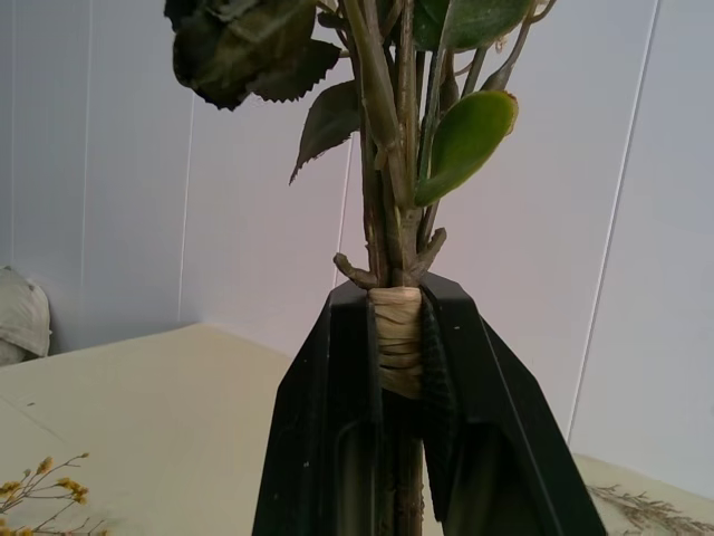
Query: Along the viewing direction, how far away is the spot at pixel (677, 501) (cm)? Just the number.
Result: 50.1
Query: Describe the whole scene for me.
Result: A black two-fingered gripper holds a bunch of leafy stems bound with a tan wrap, with a dark, dried-looking bloom or leaf cluster at the upper left. Behind it are a pale cream surface and a light, panelled wall. Small yellow flowers on thin stems lie at the lower left, a dry brownish sprig is at the lower right, and a pale, crumpled-looking item sits at the far left.
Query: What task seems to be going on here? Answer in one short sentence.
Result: The gripper is holding a small bunch of stems, perhaps to move or arrange it.
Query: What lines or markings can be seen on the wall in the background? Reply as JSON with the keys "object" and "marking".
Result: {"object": "wall", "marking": "thin, roughly vertical lines between plain panels"}
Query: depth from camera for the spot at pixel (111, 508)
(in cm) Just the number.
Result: 40.1
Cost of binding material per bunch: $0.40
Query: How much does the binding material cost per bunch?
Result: $0.40 per bunch
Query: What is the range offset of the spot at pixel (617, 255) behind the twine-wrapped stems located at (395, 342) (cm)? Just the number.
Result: 47.9
